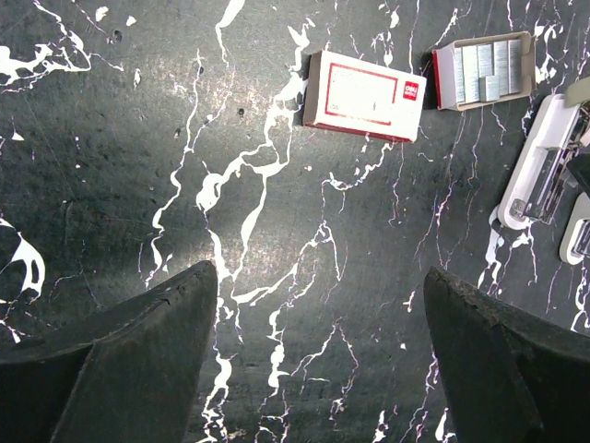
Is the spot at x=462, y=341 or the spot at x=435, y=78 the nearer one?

The spot at x=462, y=341.

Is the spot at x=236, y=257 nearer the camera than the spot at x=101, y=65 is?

Nope.

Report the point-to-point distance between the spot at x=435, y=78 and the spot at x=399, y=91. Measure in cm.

3.3 cm.

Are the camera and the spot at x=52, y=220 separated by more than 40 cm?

Nope.

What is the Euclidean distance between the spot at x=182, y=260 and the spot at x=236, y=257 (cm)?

2.9 cm.

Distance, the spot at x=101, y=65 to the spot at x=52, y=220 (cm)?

7.4 cm.

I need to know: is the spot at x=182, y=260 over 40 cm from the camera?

Nope.

